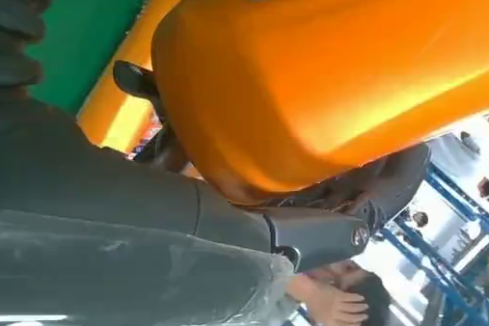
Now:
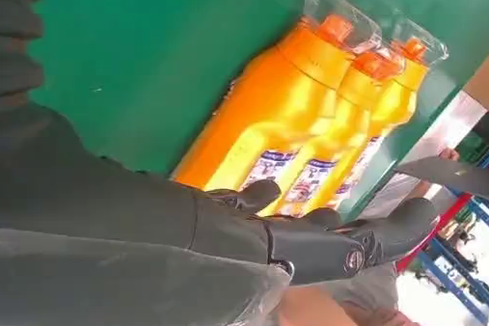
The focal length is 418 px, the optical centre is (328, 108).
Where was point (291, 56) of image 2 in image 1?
out of view
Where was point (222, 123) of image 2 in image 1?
[136, 45]
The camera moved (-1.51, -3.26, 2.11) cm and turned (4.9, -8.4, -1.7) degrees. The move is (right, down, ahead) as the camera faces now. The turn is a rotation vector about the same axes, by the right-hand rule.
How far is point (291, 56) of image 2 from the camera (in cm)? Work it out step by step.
Match in image 1: out of view, so can't triangulate
Depth ≈ 28.4 cm
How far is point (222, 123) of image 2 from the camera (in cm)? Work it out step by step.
Match in image 1: (136, 45)
Lens distortion: small
With the camera's turn undone = (136, 45) rotated by (-4.9, 8.4, 1.7) degrees = (209, 79)
Disparity in y = 79 − 123 = -44 px
Pixels from centre = 79 − 108 = -29 px
Depth = (focal length × move down − pixels from centre × move ahead) ÷ disparity = (418 × (-3.26) − (-29) × 2.11) ÷ (-44) = (-1362.68 − (-61.19)) ÷ (-44) = -1301.49 ÷ (-44) = 29.6 cm
